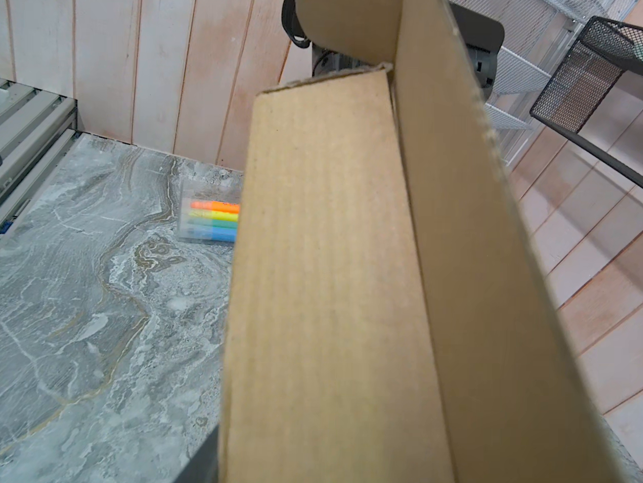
- Check whether the distance from the camera to the spot at (126,384) is below 22 centimeters.
- No
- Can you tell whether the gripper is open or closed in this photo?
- No, its jaws aren't clearly visible
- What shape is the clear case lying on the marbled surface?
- It is a flat rectangle.
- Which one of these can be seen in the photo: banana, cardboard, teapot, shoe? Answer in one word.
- Cardboard
